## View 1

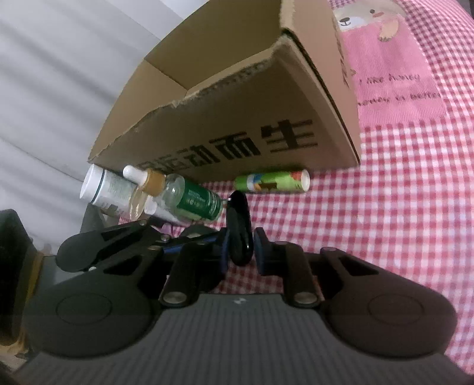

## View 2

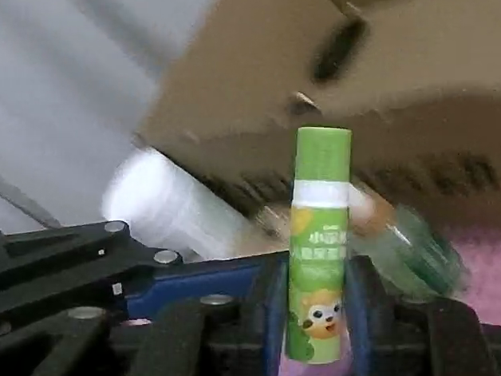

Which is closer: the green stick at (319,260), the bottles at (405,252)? When the green stick at (319,260) and the bottles at (405,252) are compared by distance to the camera, the closer is the green stick.
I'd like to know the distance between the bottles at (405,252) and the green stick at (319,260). The distance of the bottles at (405,252) from the green stick at (319,260) is about 15.1 centimeters.
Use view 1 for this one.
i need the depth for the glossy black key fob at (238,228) The camera sees the glossy black key fob at (238,228) at a depth of 13.1 centimeters.
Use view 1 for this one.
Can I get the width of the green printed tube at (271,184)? A grasp on the green printed tube at (271,184) requires a jaw opening of about 1.4 centimeters.
